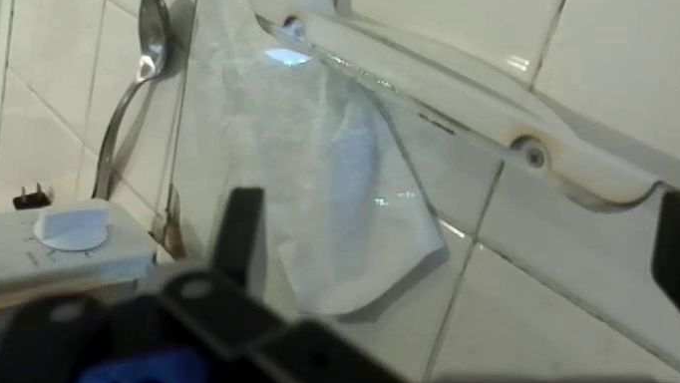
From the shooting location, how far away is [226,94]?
388 millimetres

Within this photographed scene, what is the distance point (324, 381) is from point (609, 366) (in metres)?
0.200

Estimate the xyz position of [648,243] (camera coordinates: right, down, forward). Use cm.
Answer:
(10.1, 1.7, 24.5)

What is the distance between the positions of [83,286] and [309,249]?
13.8cm

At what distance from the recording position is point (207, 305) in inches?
4.41

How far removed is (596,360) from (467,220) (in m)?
0.069

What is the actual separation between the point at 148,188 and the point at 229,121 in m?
0.113

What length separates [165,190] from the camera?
1.519ft

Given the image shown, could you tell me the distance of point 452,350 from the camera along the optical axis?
0.309 m

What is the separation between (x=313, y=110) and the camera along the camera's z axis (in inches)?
12.71

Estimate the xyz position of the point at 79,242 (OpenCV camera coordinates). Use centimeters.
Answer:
(-14.4, 2.8, 40.5)

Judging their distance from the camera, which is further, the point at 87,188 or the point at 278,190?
the point at 87,188

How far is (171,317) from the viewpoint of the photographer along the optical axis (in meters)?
0.111

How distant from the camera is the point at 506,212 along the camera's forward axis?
0.282 metres

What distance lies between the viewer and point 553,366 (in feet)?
0.906

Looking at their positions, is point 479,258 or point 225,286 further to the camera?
point 479,258

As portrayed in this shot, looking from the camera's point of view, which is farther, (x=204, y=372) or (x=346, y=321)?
(x=346, y=321)
